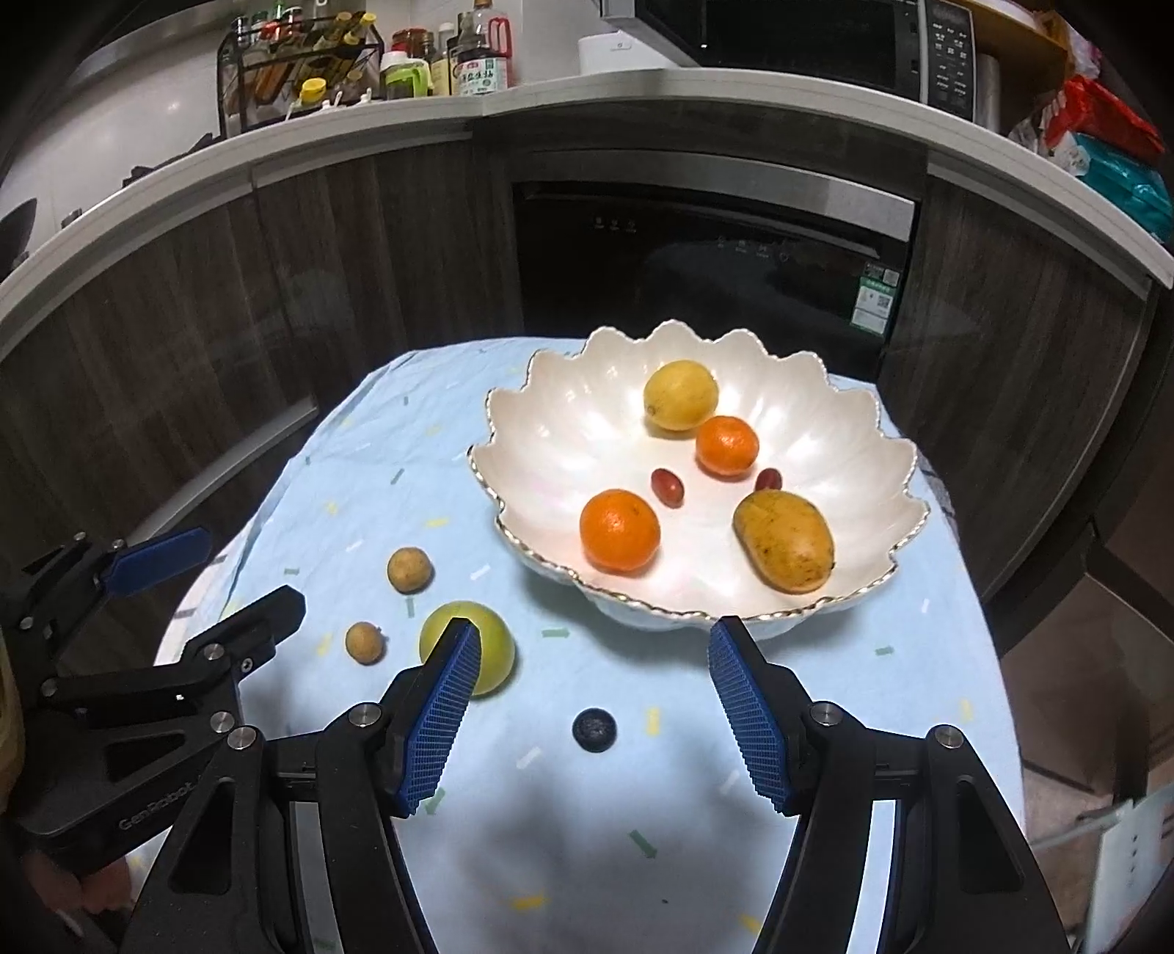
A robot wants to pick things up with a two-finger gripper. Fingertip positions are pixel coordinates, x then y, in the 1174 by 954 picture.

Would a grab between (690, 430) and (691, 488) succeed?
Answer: No

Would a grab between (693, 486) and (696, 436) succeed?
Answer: No

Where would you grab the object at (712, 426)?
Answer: [[676, 457], [770, 461]]

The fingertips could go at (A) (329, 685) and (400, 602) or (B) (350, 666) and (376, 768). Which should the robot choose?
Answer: A

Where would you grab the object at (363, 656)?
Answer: [[340, 672], [395, 620]]

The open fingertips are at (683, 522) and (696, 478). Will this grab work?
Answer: No

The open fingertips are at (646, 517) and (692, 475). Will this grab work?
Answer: Yes

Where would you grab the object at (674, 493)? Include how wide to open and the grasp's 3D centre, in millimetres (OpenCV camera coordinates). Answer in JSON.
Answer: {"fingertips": [[642, 502], [688, 484]], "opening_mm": 37, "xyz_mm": [48, -10, 299]}

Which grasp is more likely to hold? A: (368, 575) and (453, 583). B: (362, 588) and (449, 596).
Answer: A

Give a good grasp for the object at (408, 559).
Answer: [[373, 588], [448, 556]]

